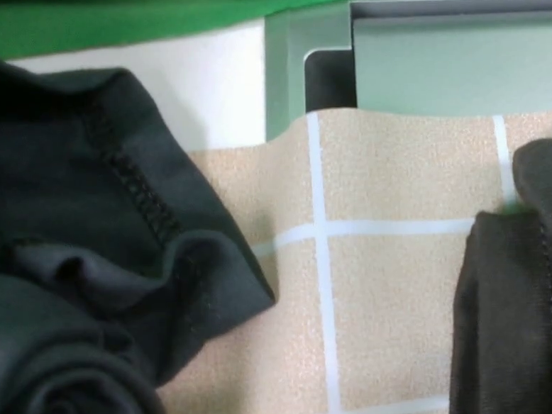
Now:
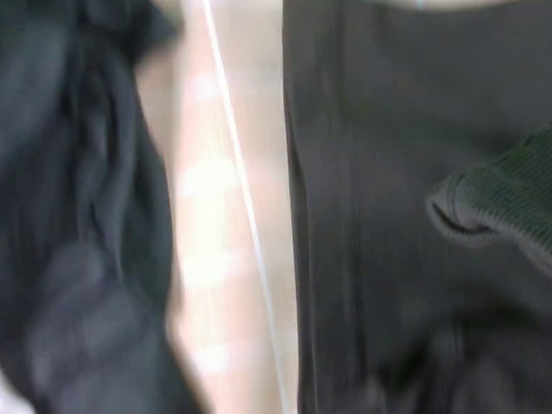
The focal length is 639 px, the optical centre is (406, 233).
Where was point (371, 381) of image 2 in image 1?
out of view
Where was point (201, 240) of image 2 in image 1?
out of view
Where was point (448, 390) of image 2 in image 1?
out of view
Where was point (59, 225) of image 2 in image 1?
out of view
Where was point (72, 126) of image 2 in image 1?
out of view
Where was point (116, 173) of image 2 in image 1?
out of view
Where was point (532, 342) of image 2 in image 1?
out of view
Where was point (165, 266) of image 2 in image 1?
out of view
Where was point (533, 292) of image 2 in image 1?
out of view
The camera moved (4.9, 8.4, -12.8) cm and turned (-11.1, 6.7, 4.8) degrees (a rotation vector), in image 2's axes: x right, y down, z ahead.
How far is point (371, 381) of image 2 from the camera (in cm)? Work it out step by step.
Same point in image 1: out of view, so can't triangulate
Estimated depth ≈ 27.5 cm
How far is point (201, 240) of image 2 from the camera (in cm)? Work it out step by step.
Same point in image 1: out of view, so can't triangulate
Estimated depth ≈ 26.8 cm
